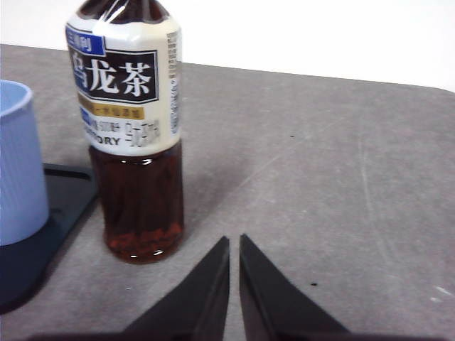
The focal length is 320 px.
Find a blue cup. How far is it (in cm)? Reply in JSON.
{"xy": [24, 206], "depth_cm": 23.7}
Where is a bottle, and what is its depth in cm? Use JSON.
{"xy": [124, 42], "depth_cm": 16.0}
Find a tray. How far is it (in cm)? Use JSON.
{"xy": [25, 258], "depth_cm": 23.8}
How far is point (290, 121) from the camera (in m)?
0.493
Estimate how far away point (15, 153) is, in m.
0.213
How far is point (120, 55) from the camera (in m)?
0.163
